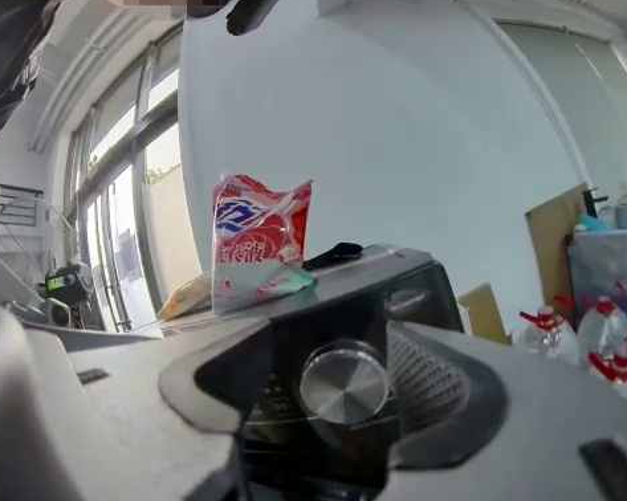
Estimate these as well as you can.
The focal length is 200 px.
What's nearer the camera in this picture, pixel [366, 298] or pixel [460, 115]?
Of pixel [460, 115] and pixel [366, 298], the one nearer the lens is pixel [366, 298].
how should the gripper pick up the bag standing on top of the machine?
Pinch it gently across its sides and lift slowly, since the soft plastic packaging can crush or tear.
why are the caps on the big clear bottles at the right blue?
They aren't blue, the caps on those bottles are red.
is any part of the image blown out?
Yes, the daylight through the tall windows on the left is overexposed.
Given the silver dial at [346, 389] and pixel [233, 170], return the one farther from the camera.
Between the silver dial at [346, 389] and pixel [233, 170], the greater distance from the camera belongs to pixel [233, 170].
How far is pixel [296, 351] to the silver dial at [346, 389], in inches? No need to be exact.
From pixel [296, 351] to the silver dial at [346, 389] it is 2 inches.
